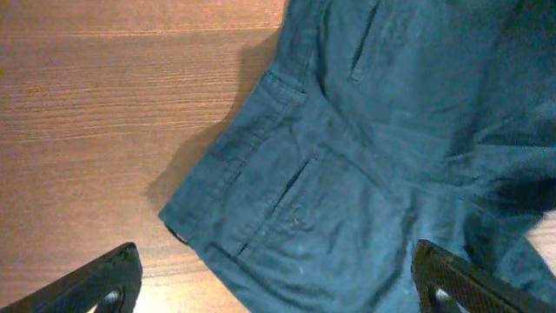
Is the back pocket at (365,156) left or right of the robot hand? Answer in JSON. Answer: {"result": "right"}
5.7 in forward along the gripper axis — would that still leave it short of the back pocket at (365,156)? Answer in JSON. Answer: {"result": true}
